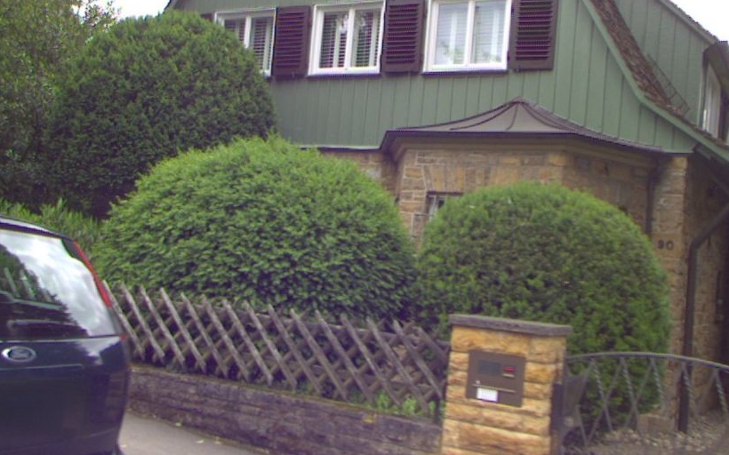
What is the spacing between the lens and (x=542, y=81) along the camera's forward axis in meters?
11.5

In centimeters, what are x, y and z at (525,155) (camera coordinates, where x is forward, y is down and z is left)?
(1014, -79, -182)

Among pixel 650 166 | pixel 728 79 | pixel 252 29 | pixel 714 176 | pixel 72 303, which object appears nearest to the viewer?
pixel 72 303

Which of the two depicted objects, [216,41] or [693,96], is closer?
[216,41]

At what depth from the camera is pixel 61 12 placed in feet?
47.8

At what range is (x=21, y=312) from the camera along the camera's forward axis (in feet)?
12.6

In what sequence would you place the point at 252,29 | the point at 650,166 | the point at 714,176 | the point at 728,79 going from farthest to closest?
the point at 728,79
the point at 252,29
the point at 714,176
the point at 650,166

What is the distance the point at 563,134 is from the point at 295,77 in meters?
4.83

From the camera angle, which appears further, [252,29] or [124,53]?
[252,29]

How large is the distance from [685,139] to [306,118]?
5.30 metres

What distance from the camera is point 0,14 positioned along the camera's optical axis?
45.4 feet

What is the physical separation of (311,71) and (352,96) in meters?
0.84

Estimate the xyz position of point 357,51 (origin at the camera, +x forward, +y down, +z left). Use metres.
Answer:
(13.13, -2.52, 0.11)

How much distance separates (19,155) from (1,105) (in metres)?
0.95

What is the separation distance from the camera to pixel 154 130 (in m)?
10.7

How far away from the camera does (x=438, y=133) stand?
1040 centimetres

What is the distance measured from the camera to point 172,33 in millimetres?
11269

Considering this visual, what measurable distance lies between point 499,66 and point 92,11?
6.86 m

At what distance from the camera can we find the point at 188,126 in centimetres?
1078

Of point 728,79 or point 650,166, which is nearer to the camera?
point 650,166

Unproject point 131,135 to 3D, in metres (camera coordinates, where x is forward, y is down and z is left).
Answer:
(10.72, -1.10, 2.90)

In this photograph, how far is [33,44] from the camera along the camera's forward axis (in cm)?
1407

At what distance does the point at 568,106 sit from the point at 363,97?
9.65 feet
